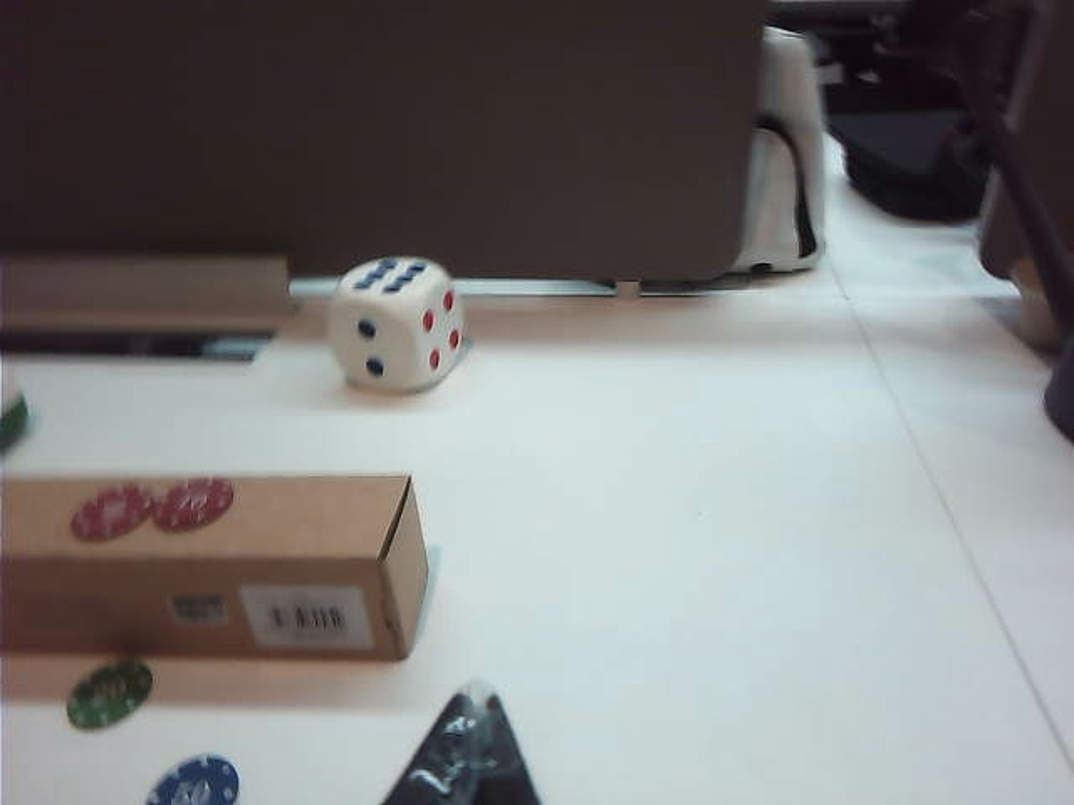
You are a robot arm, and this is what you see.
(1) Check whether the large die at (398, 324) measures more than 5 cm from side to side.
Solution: yes
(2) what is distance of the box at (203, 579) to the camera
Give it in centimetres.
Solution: roughly 36.6 cm
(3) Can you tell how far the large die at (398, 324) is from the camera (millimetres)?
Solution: roughly 567 mm
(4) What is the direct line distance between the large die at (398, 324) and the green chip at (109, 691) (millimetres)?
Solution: roughly 295 mm
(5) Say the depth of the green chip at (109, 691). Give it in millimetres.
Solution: roughly 378 mm
